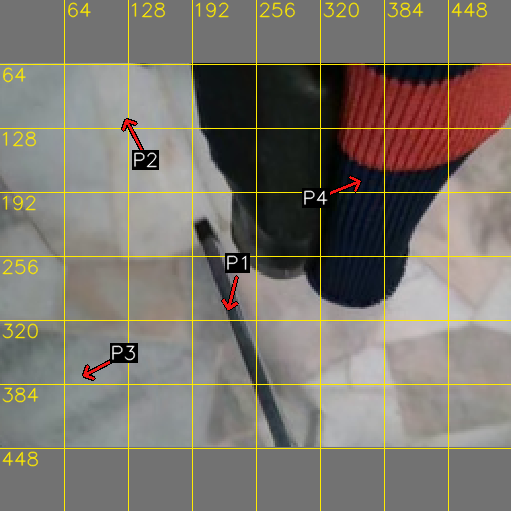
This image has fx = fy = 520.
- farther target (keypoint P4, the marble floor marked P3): The marble floor marked P3.
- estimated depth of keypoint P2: 0.724 metres.
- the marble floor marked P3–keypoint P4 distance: 0.894 metres.
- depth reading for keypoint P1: 0.693 metres.
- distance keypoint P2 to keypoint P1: 0.281 metres.
